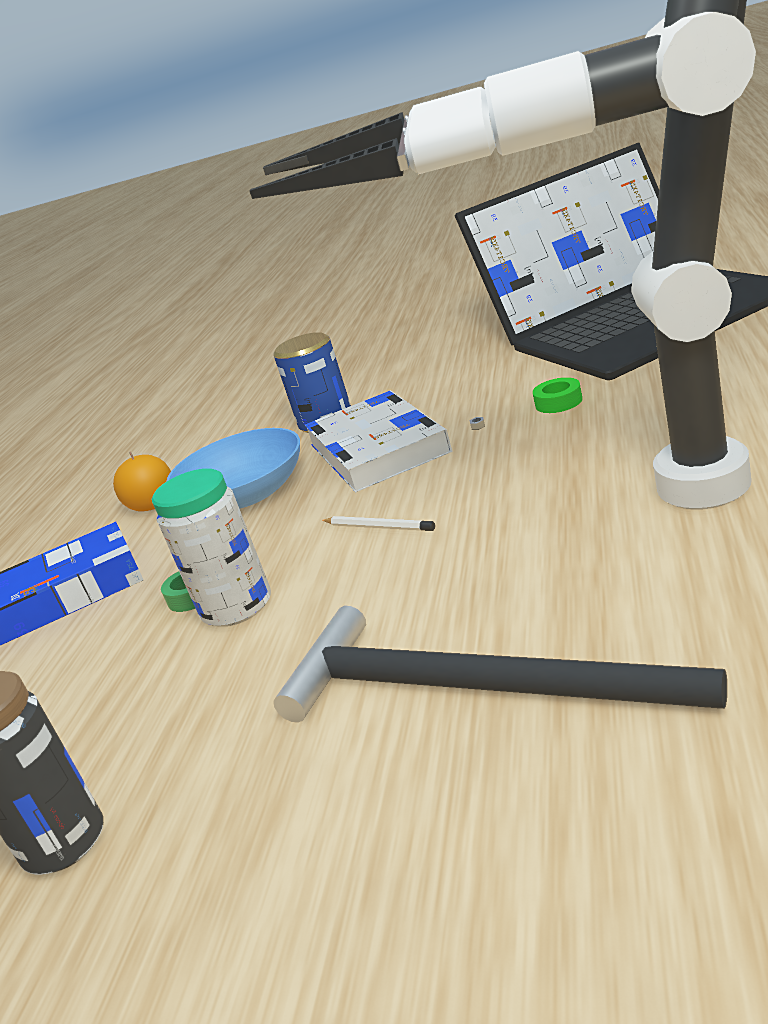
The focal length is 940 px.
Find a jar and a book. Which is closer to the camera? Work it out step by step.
Jar: pixel (211, 547), depth ~ 80.2 cm
Book: pixel (377, 440), depth ~ 104.8 cm
Compare the depths: 80.2 < 104.8
Closer: jar
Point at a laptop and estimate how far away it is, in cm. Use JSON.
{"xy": [580, 264], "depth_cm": 128.7}
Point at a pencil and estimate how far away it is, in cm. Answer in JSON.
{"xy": [381, 523], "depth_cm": 92.2}
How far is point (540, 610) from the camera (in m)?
0.74
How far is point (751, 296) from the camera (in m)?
1.17
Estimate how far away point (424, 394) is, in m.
1.21
